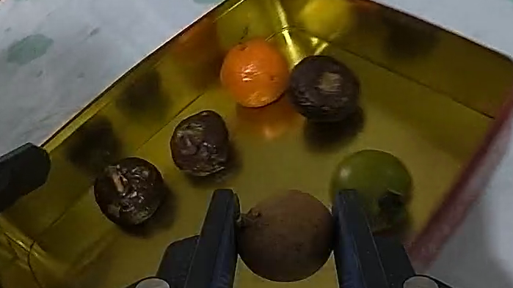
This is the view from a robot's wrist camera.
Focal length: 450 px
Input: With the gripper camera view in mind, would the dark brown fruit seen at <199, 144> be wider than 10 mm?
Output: yes
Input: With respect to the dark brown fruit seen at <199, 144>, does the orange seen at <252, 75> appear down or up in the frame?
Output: up
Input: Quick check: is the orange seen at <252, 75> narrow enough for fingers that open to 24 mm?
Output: no
